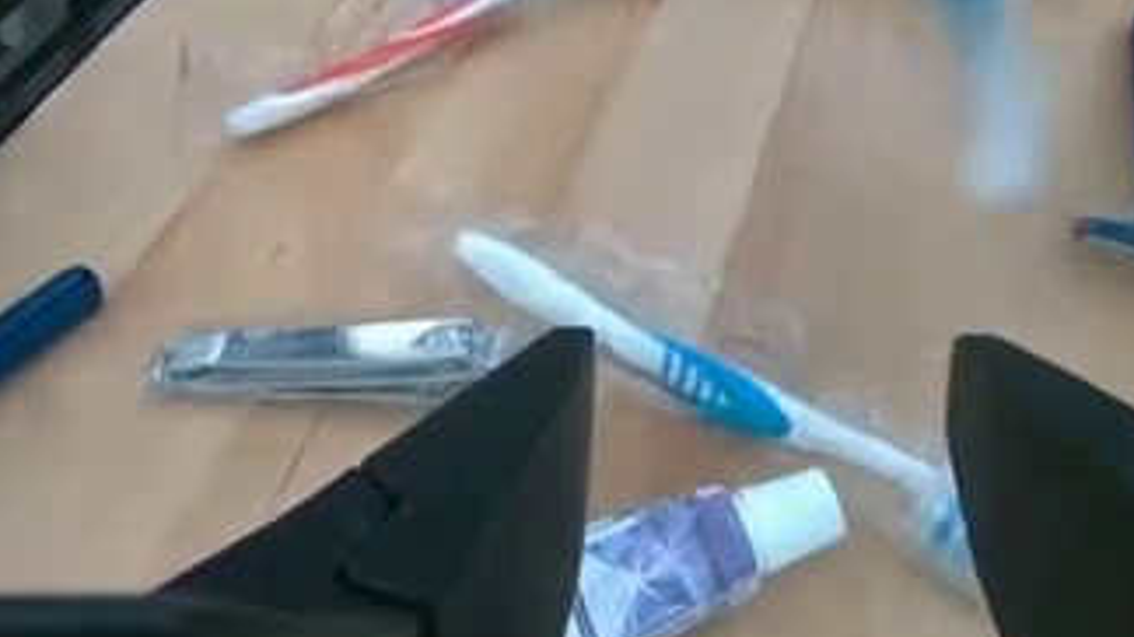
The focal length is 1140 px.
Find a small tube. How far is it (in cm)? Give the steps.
Location: (684, 554)
Edge pixels: (653, 506), (710, 619)
Size in the image = sqrt((710 - 653)**2 + (619 - 506)**2) = 127 px
Real size ~ 2.3 cm
Depth = focal length * real size / size in the image = 1140 * 2.3 / 127 = 20.6 cm
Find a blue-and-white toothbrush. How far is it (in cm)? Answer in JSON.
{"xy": [722, 393], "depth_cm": 25.3}
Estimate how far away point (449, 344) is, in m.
0.25
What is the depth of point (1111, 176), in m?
0.32
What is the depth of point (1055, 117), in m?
0.34
